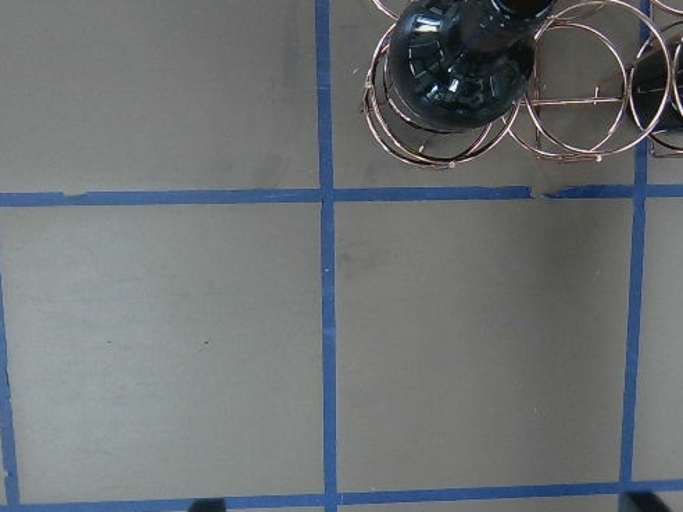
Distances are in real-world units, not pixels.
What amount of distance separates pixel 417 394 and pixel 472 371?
47mm

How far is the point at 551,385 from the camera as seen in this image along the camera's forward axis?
49.2 centimetres

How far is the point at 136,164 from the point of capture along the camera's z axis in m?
0.472

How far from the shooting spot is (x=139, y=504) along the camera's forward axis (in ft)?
1.652

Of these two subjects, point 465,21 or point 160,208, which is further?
point 160,208

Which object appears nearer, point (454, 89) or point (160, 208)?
point (454, 89)

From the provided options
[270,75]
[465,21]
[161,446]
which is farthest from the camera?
[161,446]

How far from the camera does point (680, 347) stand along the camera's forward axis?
48.8 centimetres

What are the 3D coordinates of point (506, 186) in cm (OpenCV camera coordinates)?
(12.2, -5.2, 47.3)

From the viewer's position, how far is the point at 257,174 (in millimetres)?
473

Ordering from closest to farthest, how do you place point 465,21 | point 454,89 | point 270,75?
point 465,21, point 454,89, point 270,75

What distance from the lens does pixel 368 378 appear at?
491 mm

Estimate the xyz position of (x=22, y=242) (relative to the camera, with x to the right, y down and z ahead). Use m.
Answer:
(-0.231, -0.010, 0.479)

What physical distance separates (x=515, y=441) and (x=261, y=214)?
26.5cm

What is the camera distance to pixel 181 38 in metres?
0.462

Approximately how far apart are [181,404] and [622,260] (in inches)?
13.95

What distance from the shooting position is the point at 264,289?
483mm

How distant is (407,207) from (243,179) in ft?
0.399

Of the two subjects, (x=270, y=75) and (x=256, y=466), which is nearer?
(x=270, y=75)

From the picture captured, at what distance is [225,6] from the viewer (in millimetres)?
459

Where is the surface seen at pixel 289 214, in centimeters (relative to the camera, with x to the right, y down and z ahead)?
(-3.8, -3.1, 47.6)

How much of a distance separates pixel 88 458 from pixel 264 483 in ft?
0.445

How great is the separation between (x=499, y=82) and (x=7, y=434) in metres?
0.440
